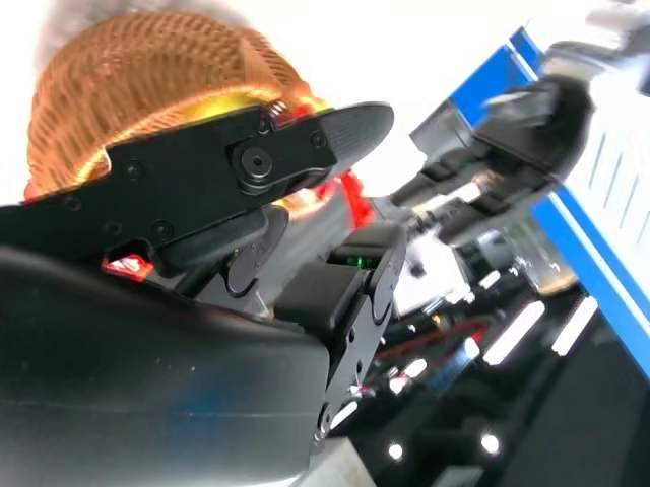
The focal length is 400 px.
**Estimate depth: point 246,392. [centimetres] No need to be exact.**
7cm.

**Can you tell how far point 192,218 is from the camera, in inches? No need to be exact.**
3in.

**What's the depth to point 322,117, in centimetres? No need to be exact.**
9cm.

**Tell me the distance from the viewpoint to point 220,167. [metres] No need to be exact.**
0.08m.

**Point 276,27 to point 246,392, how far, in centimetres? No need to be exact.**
34cm.

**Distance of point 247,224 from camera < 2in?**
No.

